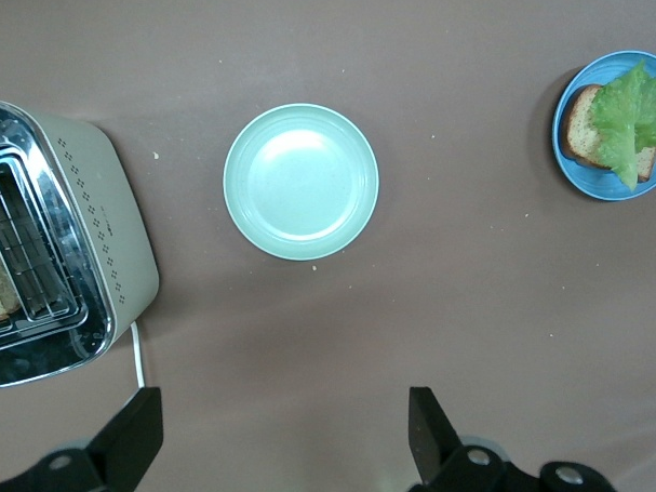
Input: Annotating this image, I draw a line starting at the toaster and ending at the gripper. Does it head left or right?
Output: right
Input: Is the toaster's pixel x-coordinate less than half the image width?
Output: yes
